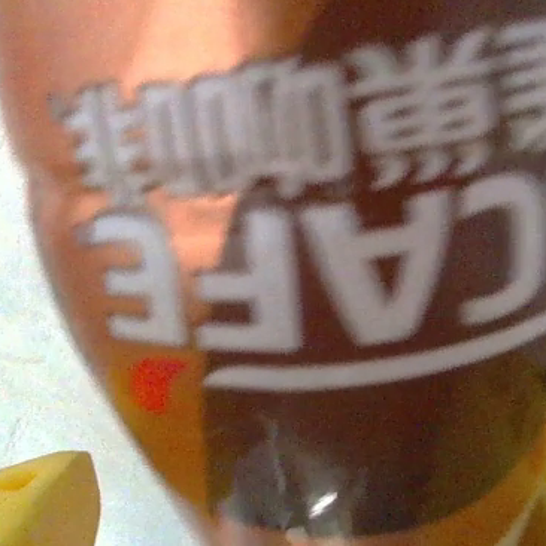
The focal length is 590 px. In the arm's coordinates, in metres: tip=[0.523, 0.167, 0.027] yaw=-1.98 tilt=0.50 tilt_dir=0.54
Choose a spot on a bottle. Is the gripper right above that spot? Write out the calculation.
Bottle: pixel (330, 197)
Going straight down, the gripper lands at: (310, 450)
Error right in the image ≈ 0.019 m
Error up in the image ≈ 0.047 m
Image right, in the arm's axes = (cos(yaw), sin(yaw)) = (cos(-1.98), sin(-1.98)) = (-0.398, -0.917)
Image up, in the arm's axes = (-sin(yaw), cos(yaw)) = (0.917, -0.398)
Move = error right × image right + error up × image up = 0.019 × (-0.398, -0.917) + 0.047 × (0.917, -0.398) = (0.036, -0.036) m
Target = tip + move = (0.523, 0.167) + (0.036, -0.036) = (0.559, 0.131) m
Distance to move = √(0.036² + (-0.036)²) = 0.051 m
Lined up (within 0.02 m)? 0.051 ≥ 0.02, so no
